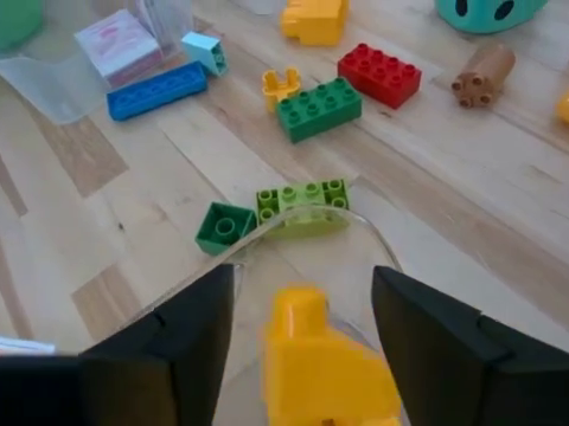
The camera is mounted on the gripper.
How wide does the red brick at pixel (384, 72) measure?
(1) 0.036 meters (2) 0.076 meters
(1)
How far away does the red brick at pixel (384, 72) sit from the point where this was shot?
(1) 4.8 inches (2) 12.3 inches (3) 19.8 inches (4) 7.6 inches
(2)
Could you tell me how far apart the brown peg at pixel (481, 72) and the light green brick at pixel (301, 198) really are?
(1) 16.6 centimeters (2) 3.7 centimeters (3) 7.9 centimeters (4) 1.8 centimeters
(1)
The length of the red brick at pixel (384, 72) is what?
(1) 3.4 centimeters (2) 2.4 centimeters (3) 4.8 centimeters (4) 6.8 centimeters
(4)
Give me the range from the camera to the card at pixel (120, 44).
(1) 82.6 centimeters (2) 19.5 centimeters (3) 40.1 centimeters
(3)
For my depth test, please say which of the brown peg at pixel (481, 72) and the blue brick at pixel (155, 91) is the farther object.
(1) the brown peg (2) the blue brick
(2)
